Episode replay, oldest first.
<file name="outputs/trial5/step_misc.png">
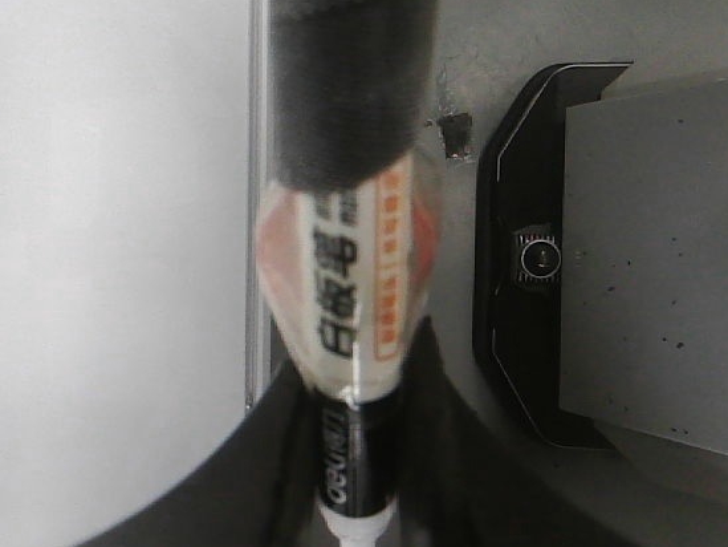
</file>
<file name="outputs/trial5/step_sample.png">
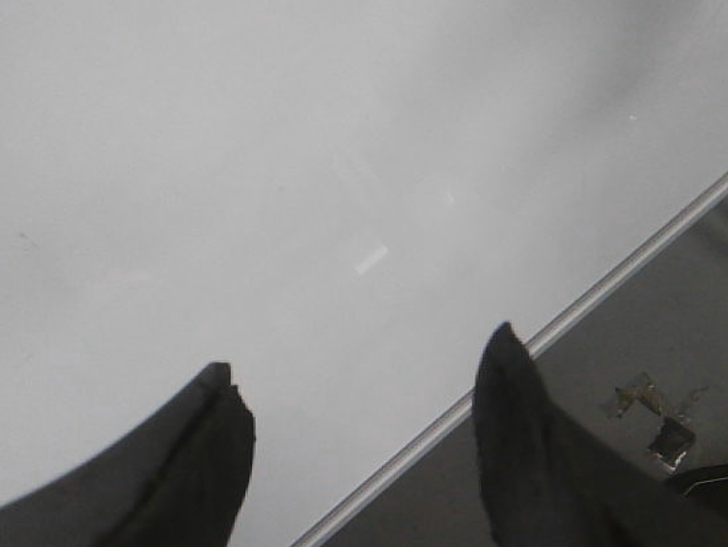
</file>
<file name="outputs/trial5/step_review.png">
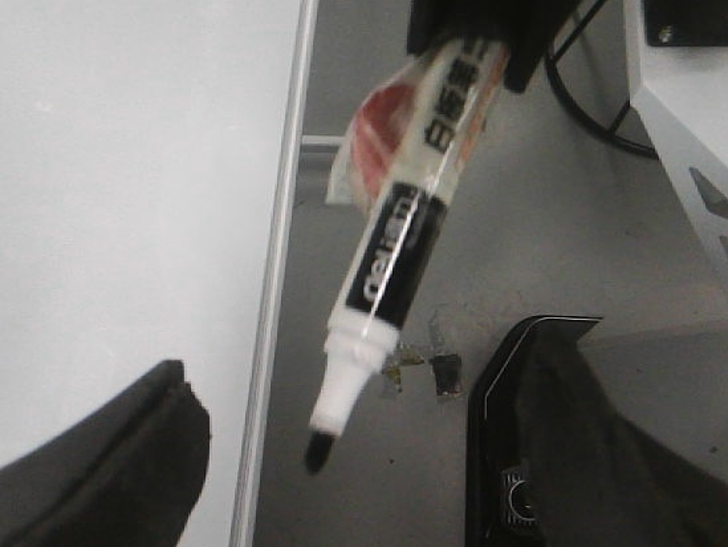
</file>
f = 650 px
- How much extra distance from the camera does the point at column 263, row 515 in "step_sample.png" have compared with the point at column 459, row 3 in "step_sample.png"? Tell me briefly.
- Around 6.9cm, I think.
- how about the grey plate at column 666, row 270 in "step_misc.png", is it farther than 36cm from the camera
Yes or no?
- Yes
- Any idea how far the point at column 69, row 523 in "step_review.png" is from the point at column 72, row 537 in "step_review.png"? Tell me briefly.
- Estimated: 0.2cm.
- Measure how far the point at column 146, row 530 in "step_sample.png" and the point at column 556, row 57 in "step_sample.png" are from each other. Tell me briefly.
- Straight line: 33.4cm.
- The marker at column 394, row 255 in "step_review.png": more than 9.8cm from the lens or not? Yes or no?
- Yes
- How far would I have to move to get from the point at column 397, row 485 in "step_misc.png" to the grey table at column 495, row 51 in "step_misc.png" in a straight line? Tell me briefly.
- 94.6cm
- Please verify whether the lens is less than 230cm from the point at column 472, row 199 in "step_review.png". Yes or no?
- Yes
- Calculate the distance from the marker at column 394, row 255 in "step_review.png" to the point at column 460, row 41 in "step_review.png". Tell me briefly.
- approx 5.4cm
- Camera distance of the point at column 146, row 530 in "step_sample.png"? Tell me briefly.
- Roughly 6.8cm from the viewpoint.
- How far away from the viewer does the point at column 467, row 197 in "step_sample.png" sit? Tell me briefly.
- The camera is 36.3cm from the point at column 467, row 197 in "step_sample.png".
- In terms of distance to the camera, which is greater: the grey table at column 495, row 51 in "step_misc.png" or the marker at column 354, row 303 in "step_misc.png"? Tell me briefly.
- The grey table is the farther one.
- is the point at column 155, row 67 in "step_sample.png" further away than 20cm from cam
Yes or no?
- Yes
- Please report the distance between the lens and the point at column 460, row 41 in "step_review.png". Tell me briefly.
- 15.2cm.
